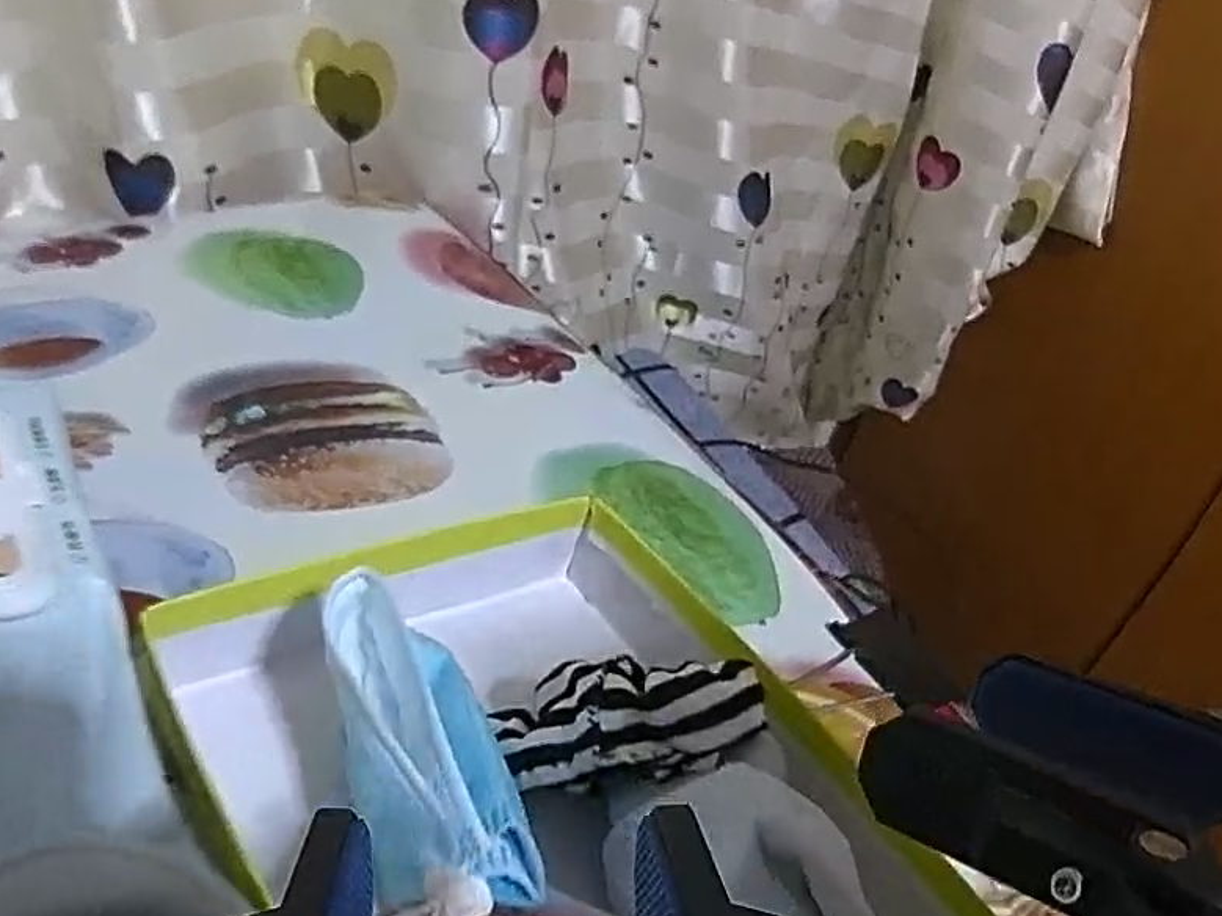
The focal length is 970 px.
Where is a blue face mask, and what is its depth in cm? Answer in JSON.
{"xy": [433, 791], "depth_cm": 19.2}
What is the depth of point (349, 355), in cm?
41.0
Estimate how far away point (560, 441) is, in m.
0.39
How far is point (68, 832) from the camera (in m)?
0.18
